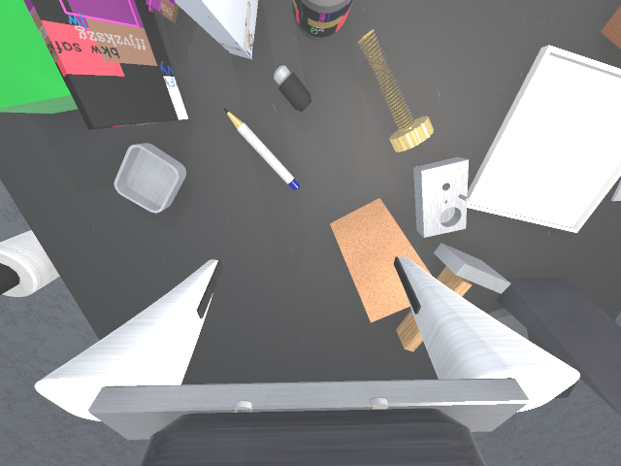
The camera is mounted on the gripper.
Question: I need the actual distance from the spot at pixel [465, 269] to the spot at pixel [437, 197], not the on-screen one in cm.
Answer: About 10.8 cm

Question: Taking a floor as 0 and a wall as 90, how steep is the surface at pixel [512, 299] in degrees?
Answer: About 90 degrees

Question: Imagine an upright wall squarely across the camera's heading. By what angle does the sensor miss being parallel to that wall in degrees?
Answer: About 65 degrees

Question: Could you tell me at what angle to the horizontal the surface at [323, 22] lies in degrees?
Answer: About 90 degrees

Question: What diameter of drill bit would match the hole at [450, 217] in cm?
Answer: About 3.1 cm

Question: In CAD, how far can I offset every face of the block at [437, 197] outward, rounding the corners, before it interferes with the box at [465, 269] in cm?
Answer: About 3.0 cm

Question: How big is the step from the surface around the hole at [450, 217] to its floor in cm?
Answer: About 1.6 cm

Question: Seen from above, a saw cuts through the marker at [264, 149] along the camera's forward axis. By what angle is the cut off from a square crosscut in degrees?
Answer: About 49 degrees

